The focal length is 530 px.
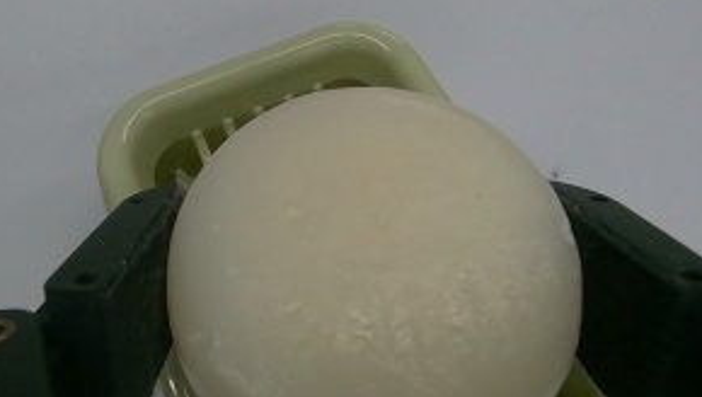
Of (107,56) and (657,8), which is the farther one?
(657,8)

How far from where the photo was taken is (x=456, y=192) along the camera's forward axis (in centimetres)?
7.8

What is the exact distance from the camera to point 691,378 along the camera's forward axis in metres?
0.073

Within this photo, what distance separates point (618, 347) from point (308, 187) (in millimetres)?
51

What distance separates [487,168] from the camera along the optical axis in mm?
81

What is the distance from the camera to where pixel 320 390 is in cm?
6.6

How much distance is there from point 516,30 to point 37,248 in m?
0.166

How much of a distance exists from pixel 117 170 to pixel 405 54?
3.02 inches

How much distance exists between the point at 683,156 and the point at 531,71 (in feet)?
0.168

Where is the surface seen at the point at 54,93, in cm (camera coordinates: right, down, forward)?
(-9.6, -3.4, 16.2)

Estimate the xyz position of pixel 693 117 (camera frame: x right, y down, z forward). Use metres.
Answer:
(0.106, -0.025, 0.171)

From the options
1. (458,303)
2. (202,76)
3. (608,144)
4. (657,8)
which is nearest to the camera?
(458,303)

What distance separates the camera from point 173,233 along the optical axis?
8.3 cm

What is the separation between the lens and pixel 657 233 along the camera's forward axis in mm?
82

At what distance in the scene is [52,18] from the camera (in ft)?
0.569

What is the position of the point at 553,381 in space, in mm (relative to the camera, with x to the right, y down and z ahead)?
(27, 25, 75)

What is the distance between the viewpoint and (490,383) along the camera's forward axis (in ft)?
0.226

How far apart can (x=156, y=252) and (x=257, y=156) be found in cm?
2.1

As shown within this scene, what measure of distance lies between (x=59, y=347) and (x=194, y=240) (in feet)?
0.074

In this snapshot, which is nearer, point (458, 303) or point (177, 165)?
point (458, 303)

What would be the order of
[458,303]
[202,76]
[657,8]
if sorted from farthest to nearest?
1. [657,8]
2. [202,76]
3. [458,303]

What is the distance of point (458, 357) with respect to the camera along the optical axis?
6.8cm

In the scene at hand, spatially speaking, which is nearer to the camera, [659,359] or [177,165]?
[659,359]
